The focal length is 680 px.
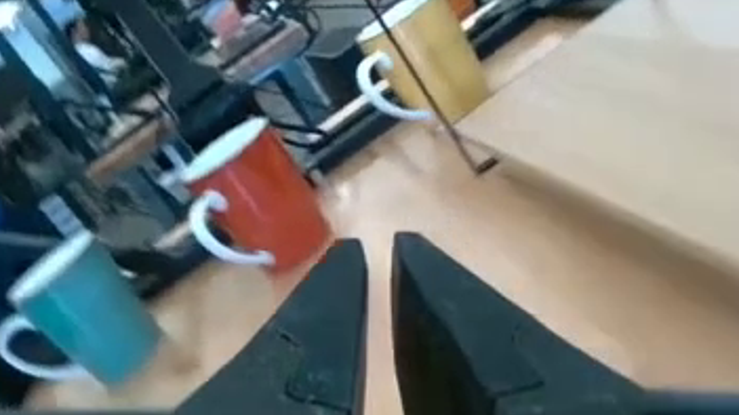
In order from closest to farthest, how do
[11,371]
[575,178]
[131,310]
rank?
[575,178], [131,310], [11,371]

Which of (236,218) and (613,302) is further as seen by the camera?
(236,218)

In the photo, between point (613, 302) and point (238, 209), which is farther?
point (238, 209)

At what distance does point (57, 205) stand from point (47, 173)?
181mm

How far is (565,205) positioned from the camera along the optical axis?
458 mm

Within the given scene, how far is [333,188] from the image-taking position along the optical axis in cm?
72.7

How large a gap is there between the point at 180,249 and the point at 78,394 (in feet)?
0.631

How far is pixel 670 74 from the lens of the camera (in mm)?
428

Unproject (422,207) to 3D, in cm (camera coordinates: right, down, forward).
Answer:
(4.2, -0.1, 57.7)

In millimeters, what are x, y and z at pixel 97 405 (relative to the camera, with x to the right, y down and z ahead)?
(-247, 179, 615)

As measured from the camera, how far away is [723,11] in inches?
17.91

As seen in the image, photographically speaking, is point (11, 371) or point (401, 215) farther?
point (11, 371)

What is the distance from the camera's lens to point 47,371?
0.642 metres

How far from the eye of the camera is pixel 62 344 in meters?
0.616

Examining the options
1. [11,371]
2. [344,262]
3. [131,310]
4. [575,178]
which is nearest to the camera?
[344,262]

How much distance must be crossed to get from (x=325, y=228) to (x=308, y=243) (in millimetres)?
26

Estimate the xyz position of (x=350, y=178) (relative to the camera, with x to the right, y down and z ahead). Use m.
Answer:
(-0.022, -0.032, 0.727)

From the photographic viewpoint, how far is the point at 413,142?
70.0cm

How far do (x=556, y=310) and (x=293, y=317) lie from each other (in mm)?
326

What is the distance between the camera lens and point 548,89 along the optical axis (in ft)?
1.679

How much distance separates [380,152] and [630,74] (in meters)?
0.320

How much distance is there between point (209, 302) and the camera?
26.30 inches

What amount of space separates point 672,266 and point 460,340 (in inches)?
12.51
